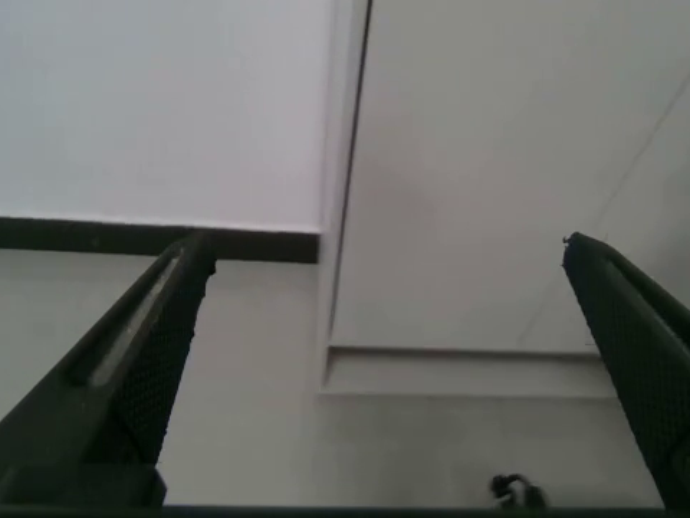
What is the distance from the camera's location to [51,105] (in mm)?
528

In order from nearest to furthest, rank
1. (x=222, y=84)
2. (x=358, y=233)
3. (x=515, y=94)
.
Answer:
(x=515, y=94) → (x=358, y=233) → (x=222, y=84)

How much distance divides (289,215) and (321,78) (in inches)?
7.83

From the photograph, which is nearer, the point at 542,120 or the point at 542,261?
the point at 542,120

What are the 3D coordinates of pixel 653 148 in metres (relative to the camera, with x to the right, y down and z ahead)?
(0.219, -0.078, 0.328)

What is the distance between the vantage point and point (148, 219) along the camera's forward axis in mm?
643

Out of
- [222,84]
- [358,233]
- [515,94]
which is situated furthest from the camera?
[222,84]

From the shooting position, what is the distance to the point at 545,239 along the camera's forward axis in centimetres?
39.5

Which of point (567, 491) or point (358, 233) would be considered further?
point (567, 491)

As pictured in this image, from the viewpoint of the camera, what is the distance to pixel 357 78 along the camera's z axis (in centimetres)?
28.2

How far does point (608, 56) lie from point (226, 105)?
392mm

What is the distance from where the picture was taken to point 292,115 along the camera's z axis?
0.55 m

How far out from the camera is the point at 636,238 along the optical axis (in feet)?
1.30

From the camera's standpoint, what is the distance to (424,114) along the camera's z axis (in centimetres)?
30.2

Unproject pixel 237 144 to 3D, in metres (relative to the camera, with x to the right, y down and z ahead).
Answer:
(-0.130, -0.139, 0.571)

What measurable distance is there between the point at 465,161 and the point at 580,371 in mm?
426

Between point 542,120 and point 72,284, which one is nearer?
point 542,120

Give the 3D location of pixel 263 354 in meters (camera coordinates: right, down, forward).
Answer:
(-0.104, 0.121, 0.599)

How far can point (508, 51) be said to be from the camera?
27.6cm

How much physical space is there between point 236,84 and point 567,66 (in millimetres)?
354

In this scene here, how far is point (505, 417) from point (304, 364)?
0.851ft

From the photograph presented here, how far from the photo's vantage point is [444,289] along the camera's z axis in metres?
0.44

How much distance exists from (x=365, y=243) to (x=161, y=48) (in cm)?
31.0
